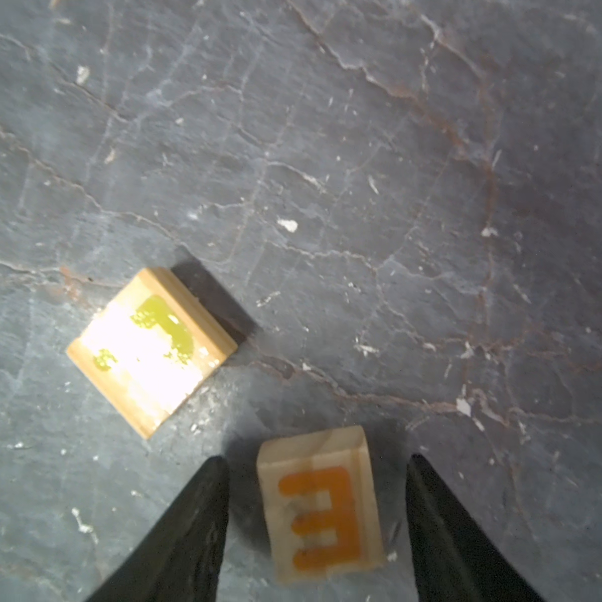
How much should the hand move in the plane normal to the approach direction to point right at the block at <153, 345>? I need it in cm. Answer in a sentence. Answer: The alignment correction needed for the block at <153, 345> in gripper coordinates is 4.2 centimetres to the left and 3.9 centimetres up.
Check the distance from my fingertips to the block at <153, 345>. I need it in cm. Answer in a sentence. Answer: The block at <153, 345> is located 5.7 centimetres from the end effector's fingertips.
